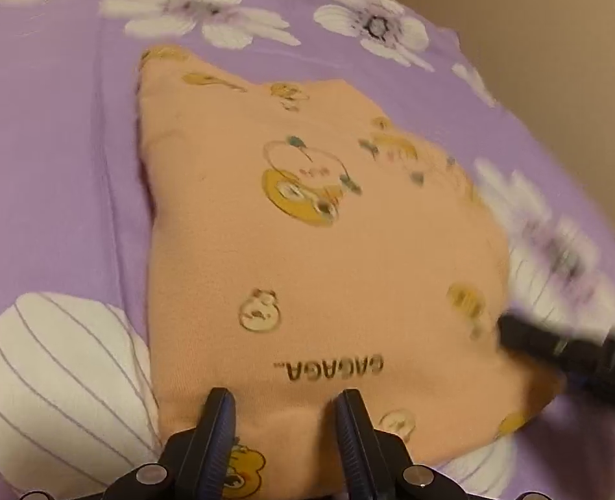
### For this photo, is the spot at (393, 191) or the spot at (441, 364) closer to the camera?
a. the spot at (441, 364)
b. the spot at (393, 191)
a

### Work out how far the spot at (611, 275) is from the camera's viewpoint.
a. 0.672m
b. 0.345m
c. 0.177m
b

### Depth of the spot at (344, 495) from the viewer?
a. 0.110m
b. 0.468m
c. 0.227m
a

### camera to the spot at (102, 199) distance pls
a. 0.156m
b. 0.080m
a

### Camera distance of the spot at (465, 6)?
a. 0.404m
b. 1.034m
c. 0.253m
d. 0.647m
b

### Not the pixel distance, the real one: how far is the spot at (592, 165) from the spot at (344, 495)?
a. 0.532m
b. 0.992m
b

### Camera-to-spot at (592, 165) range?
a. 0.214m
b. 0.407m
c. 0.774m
c

